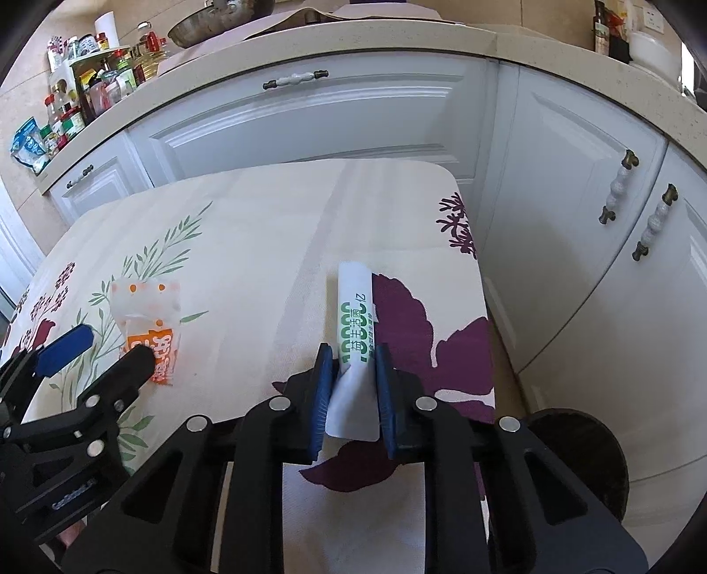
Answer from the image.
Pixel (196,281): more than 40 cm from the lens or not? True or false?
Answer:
false
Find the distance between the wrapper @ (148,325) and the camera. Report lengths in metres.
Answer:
Looks like 0.129 m.
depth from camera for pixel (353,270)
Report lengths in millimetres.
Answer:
Depth: 152 mm.
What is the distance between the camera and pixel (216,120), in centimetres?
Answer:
The camera is 42.0 cm from pixel (216,120).
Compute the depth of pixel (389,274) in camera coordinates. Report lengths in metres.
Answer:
Estimated at 0.162 m.
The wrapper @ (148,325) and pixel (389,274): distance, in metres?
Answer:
~0.152 m
